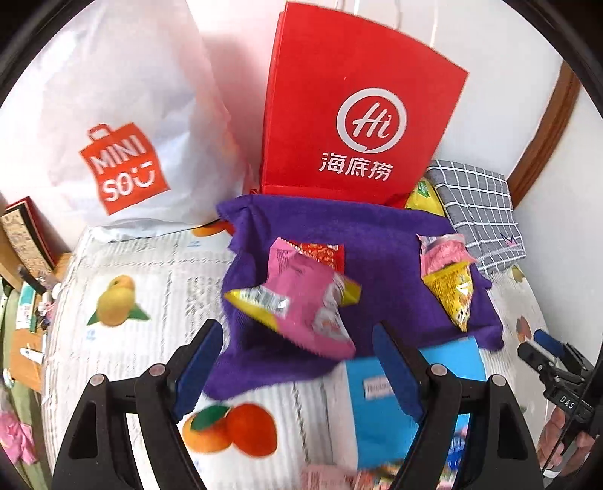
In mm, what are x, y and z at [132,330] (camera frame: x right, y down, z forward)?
(-166, 69, 184)

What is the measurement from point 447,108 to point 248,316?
32.2 cm

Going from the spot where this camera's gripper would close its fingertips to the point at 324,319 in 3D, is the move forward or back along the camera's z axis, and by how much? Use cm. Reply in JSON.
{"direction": "forward", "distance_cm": 3.1}

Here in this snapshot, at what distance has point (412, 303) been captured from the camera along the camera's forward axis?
0.257 m

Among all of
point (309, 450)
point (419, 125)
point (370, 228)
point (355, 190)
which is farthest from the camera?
point (370, 228)

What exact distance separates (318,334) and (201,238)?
0.617 ft

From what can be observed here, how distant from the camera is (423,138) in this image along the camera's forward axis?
0.229 m

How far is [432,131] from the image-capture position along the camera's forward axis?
22.1 centimetres

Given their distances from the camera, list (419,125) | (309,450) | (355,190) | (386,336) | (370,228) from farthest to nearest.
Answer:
(370,228) → (355,190) → (419,125) → (309,450) → (386,336)

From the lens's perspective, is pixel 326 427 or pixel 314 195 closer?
pixel 326 427

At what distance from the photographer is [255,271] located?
219mm

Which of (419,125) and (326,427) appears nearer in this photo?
(326,427)

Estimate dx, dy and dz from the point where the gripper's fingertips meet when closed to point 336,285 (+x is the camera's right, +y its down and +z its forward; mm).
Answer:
(31, -16, 50)

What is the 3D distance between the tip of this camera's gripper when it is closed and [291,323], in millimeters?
35

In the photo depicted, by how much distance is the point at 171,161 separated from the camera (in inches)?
7.09

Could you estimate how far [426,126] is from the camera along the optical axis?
0.706ft

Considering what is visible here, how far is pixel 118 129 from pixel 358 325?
0.301 meters

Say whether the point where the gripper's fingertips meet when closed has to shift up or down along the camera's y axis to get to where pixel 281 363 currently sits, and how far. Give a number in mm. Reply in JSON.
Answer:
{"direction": "down", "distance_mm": 43}

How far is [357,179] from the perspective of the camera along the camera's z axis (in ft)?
0.915

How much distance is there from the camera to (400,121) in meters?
0.209

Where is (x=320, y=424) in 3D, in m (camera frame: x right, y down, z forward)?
(0.020, 0.143, 0.167)

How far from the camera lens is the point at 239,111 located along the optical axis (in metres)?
0.271

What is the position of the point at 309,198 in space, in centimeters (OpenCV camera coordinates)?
(1.7, -8.1, 29.1)

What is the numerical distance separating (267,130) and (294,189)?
88 mm

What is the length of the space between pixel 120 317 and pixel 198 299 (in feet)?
0.309

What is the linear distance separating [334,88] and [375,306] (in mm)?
236
